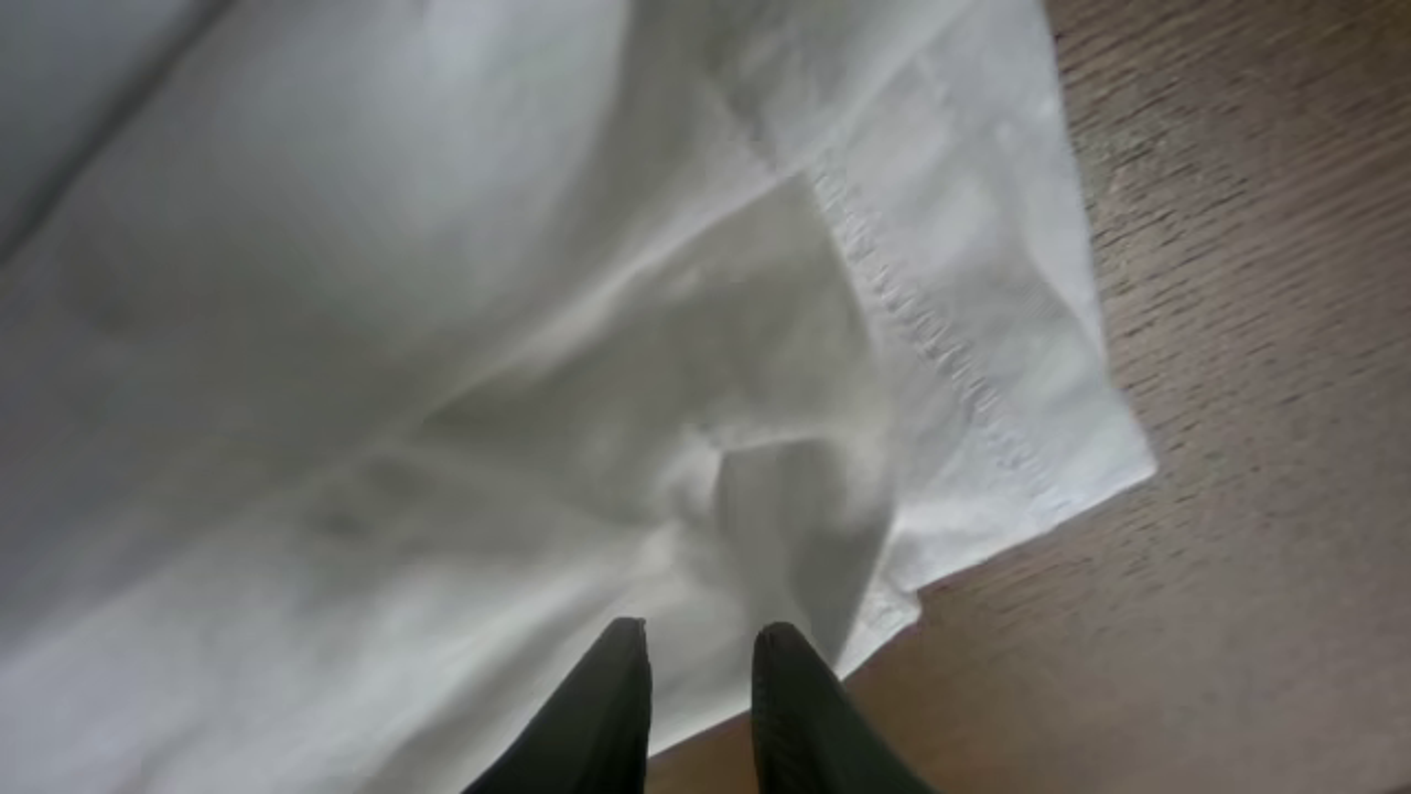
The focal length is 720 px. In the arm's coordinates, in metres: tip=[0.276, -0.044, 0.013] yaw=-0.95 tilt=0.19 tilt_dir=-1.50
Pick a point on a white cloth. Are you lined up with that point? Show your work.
White cloth: at (552, 307)
Going straight down, the gripper lands at: (674, 535)
Gap right in the picture ≈ -0.015 m
Gap up in the picture ≈ 0.040 m
Picture right, in the arm's axes = (cos(yaw), sin(yaw)) = (cos(-0.95), sin(-0.95)) = (0.582, -0.813)
Picture up, in the arm's axes = (-sin(yaw), cos(yaw)) = (0.813, 0.582)
Move = gap right × picture right + gap up × picture up = -0.015 × (0.582, -0.813) + 0.040 × (0.813, 0.582) = (0.024, 0.035) m
Goal = tip + move = (0.276, -0.044) + (0.024, 0.035) = (0.300, -0.009) m
Length of the move = √(0.024² + 0.035²) = 0.042 m
Lined up (within 0.02 m)? 0.042 ≥ 0.02, so no
